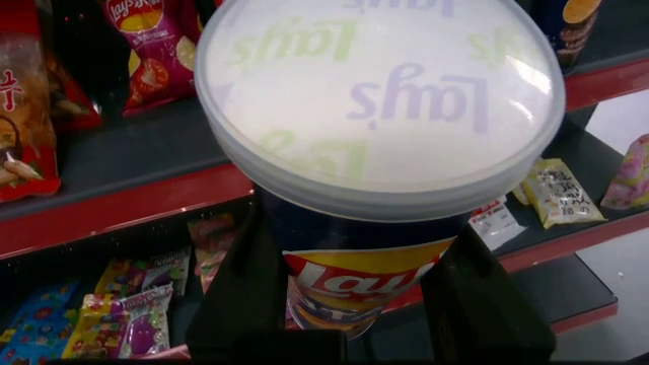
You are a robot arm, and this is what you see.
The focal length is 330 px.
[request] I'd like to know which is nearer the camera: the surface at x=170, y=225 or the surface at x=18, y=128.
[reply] the surface at x=18, y=128
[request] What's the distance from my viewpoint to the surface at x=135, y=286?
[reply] 72.7 centimetres
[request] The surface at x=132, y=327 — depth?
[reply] 64.9 centimetres
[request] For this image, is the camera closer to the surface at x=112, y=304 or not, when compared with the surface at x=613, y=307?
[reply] yep
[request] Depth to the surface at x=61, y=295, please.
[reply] 74.2 centimetres
